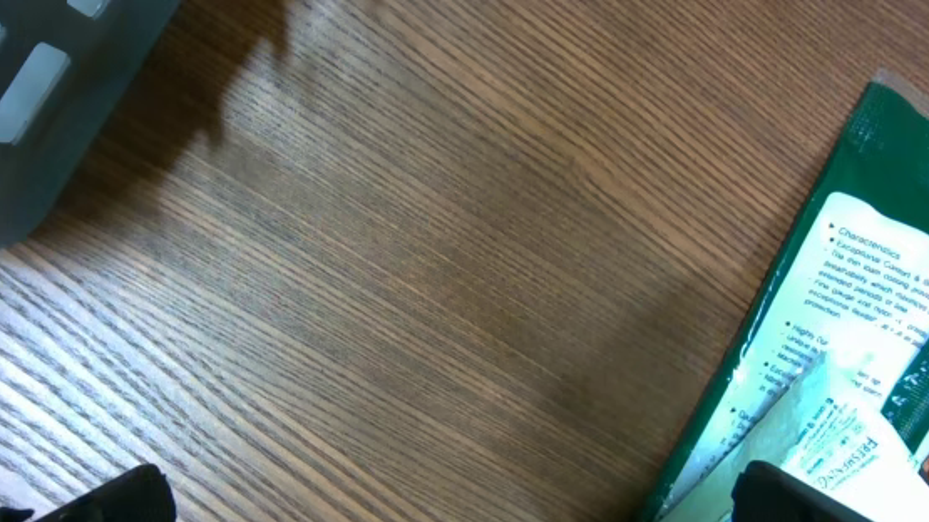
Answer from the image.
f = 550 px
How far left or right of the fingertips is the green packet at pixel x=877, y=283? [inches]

right by 5.4 inches

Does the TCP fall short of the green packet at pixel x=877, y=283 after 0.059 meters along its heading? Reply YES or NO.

YES

